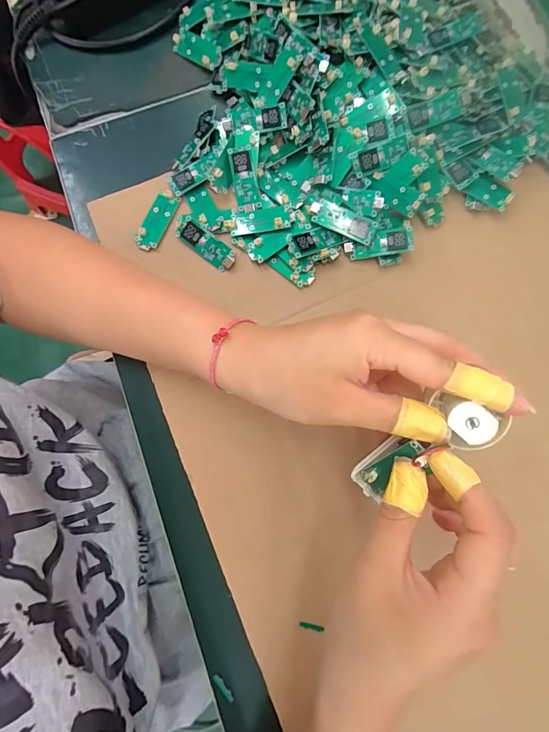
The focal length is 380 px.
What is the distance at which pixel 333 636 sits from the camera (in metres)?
0.186

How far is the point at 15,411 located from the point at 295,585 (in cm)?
21.0

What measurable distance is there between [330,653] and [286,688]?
10.5 centimetres

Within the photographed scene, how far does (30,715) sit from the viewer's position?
188mm

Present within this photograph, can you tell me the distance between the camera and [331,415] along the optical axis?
187 mm

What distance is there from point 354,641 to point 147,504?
0.222m

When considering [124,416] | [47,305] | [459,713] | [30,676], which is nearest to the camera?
[30,676]

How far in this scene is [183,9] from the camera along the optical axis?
318 mm

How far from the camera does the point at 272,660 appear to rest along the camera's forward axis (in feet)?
0.864

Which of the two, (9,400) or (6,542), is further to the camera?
(9,400)

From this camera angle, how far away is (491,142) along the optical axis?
0.918 ft

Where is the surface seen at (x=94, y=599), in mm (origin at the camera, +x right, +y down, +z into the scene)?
(-118, 153, 273)

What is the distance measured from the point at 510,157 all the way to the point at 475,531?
27.6 cm

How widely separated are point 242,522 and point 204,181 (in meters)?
0.258

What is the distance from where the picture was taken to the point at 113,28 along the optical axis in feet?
1.055

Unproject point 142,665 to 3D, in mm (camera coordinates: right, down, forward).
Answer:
(-93, 211, 295)

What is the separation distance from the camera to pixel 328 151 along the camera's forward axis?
11.02 inches

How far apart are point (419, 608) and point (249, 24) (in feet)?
1.384

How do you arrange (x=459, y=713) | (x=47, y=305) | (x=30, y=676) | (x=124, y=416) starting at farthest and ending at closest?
(x=124, y=416) > (x=459, y=713) > (x=47, y=305) > (x=30, y=676)

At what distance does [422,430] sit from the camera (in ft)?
0.597

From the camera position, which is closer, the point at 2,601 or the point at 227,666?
the point at 2,601

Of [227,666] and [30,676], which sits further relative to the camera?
[227,666]

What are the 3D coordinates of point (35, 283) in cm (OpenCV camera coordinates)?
(-14.3, -5.1, 23.7)
